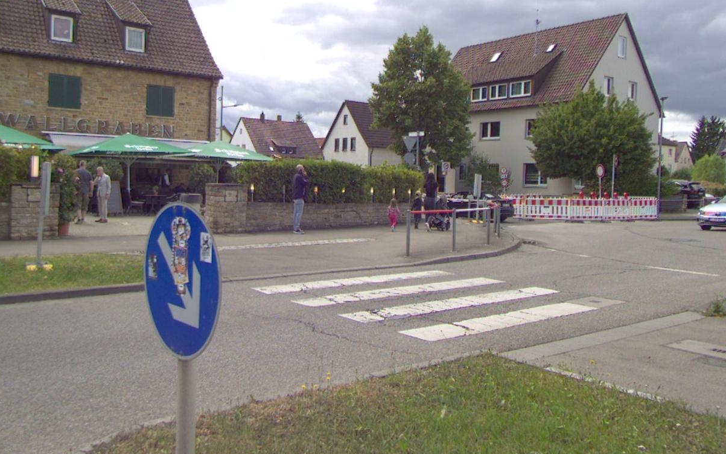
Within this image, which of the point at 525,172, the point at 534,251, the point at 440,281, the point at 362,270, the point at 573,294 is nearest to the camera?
the point at 573,294

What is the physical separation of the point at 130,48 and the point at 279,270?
21.8 meters

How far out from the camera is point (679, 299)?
860cm

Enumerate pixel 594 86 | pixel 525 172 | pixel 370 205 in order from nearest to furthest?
pixel 370 205
pixel 594 86
pixel 525 172

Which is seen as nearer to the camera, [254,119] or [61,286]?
[61,286]

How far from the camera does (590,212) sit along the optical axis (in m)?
29.1

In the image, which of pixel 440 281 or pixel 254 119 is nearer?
pixel 440 281

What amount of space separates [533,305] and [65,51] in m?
24.0

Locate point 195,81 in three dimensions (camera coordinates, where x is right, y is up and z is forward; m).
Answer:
(-8.44, 7.07, 28.86)

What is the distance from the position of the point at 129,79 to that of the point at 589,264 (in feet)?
73.7

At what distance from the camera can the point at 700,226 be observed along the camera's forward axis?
22.6 m

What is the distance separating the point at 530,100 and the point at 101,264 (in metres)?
37.0

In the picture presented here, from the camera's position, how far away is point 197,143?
953 inches

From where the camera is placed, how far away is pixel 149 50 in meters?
27.9

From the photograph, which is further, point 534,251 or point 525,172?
point 525,172

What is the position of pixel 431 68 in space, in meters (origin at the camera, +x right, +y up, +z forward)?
(4.41, 10.03, 39.32)

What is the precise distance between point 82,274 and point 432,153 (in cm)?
3324

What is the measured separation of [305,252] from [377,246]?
184 centimetres

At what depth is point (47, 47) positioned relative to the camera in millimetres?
24019

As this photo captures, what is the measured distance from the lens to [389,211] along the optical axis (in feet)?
58.6

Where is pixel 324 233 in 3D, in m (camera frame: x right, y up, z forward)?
(-0.97, -0.17, 14.88)

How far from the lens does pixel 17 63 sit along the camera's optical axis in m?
23.6

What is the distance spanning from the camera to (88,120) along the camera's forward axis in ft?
84.2
